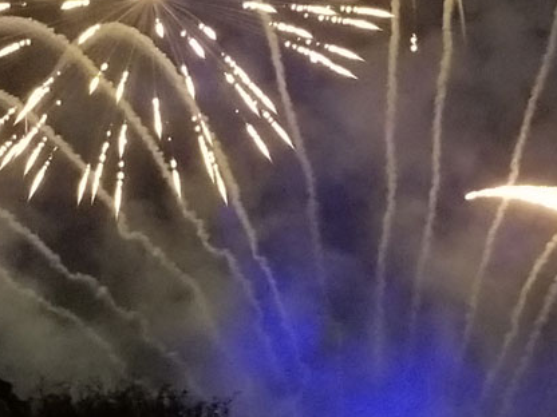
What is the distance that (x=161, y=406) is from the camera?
210 ft

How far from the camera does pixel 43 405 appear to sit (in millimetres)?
63366

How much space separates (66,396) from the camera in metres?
63.5

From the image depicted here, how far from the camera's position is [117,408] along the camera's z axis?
207 feet
